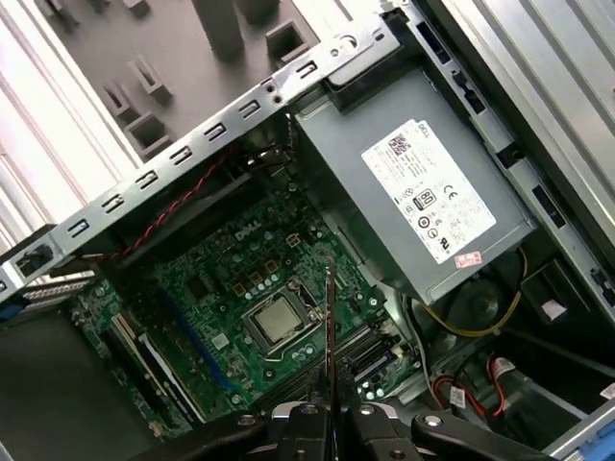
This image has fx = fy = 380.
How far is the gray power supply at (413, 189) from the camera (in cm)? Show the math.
Real size ≈ 11.7 cm
Endpoints: (356, 107), (471, 273)
Size in pixels = √((471 - 356)² + (273 - 107)²) = 202 px
Depth = focal length · real size / size in pixels = 380 · 11.7 / 202 = 22.0 cm
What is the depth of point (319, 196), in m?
0.361
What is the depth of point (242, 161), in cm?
22.3
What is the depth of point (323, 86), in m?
0.213
